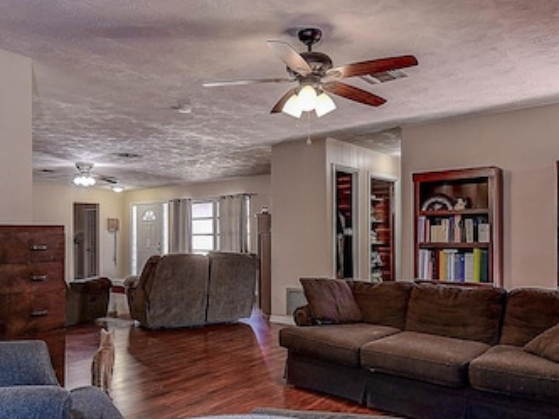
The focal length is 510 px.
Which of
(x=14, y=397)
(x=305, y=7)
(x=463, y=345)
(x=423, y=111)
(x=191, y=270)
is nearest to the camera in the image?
(x=14, y=397)

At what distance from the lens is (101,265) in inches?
469

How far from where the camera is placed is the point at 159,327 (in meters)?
6.39

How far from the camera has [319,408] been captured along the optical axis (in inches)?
140

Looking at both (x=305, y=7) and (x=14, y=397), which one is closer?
(x=14, y=397)

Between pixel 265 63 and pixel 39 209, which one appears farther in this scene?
pixel 39 209

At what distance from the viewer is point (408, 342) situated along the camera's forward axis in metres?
3.60

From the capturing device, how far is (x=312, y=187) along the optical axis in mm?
6652

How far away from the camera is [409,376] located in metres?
3.36

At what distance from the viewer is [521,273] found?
5.13m

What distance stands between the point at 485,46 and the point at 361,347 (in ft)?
7.06

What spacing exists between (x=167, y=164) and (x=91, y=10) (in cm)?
570

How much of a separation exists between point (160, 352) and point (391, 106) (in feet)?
11.0

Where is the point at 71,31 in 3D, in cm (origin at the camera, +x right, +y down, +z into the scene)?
(-124, -106, 296)

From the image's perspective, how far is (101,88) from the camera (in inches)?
163

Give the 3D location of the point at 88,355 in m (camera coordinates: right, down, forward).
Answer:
(-1.92, 1.47, 4.90)

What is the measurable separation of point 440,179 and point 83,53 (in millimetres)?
3664

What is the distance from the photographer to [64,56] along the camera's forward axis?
3360mm

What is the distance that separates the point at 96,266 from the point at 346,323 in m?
9.05

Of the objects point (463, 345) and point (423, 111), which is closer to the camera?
point (463, 345)

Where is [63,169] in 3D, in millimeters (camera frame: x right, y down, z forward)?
(-3925, -727, 8905)

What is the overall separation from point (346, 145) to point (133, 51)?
13.3ft

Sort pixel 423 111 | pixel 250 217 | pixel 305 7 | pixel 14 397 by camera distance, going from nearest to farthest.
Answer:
pixel 14 397 < pixel 305 7 < pixel 423 111 < pixel 250 217
